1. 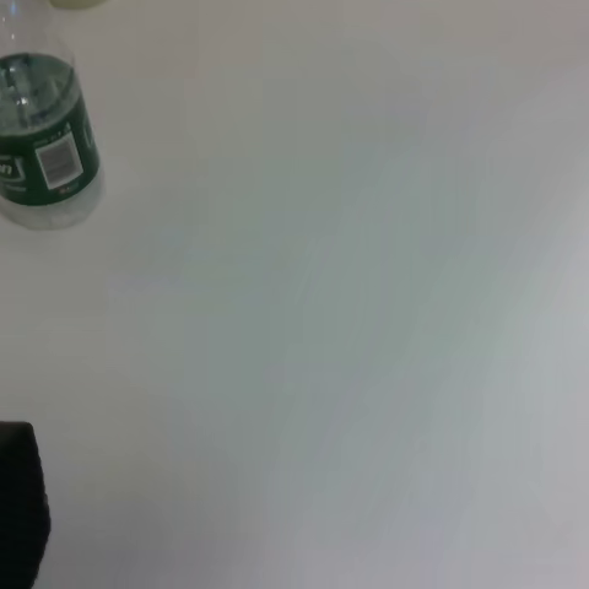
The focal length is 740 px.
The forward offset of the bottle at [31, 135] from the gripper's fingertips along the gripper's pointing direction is 267 millimetres.
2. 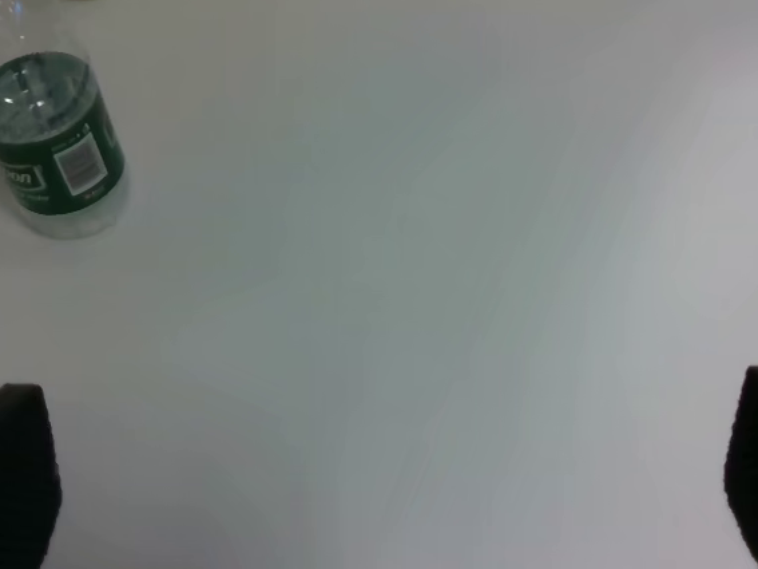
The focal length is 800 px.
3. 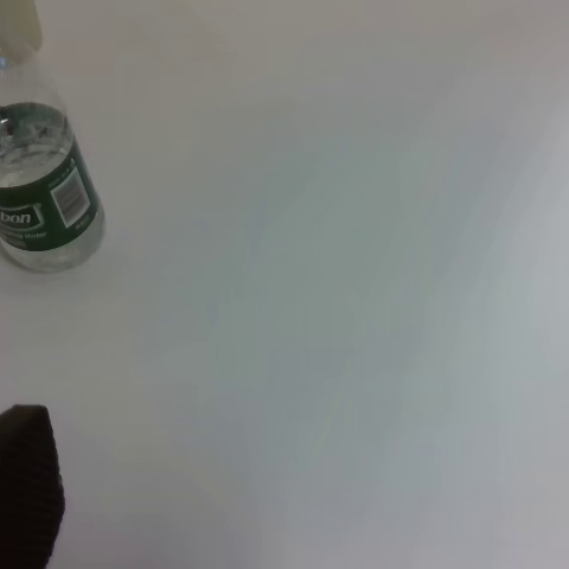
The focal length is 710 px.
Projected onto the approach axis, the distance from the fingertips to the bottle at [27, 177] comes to 257 millimetres.
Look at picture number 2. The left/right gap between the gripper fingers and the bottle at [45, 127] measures 152 millimetres to the left.
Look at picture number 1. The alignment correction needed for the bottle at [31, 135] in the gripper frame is 153 millimetres to the left and 9 millimetres up.
